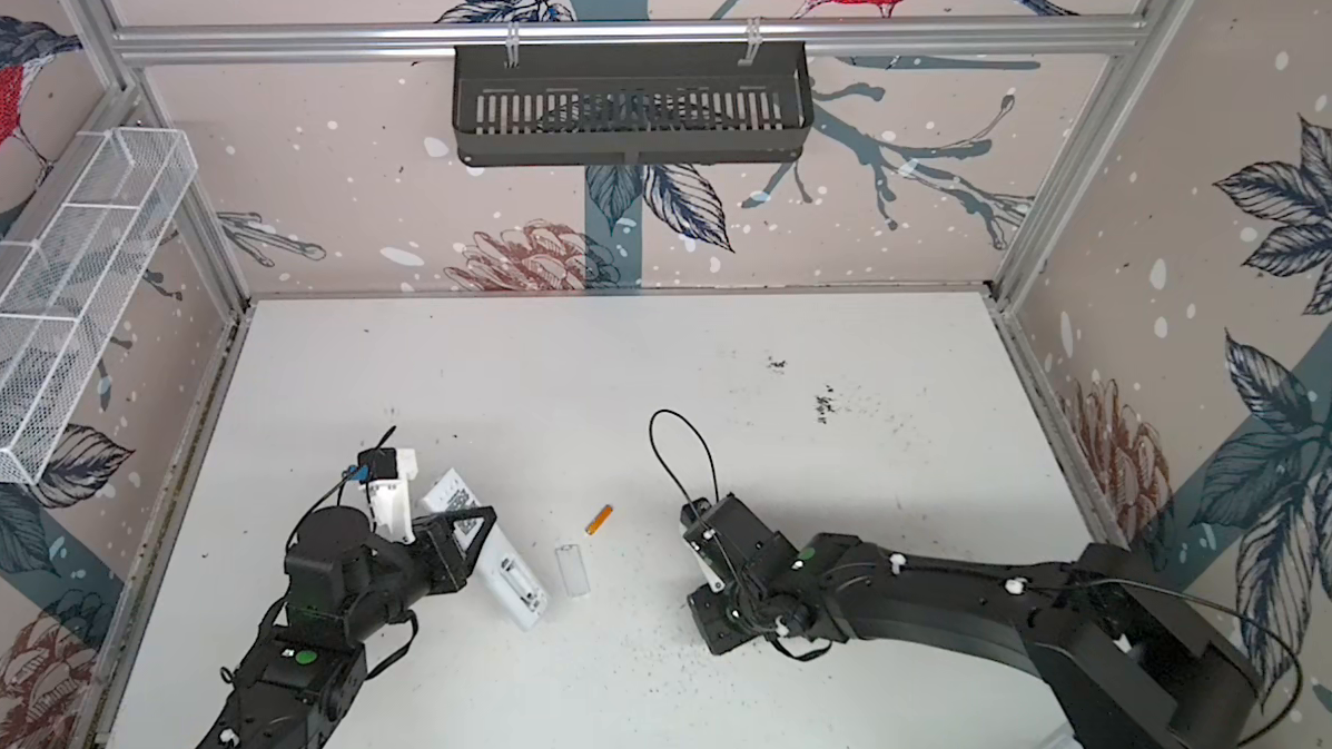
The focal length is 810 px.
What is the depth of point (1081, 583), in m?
0.50
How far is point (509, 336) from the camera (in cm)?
121.6
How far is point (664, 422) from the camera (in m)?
0.81
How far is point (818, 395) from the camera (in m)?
1.12
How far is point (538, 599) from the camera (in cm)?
83.7
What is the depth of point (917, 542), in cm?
97.2
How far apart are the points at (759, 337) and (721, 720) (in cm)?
55.8
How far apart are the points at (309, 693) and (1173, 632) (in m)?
0.56
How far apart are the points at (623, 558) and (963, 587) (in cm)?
47.3
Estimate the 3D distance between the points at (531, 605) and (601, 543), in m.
0.17
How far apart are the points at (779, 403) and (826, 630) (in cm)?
49.7
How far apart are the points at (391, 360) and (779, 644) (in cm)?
67.8
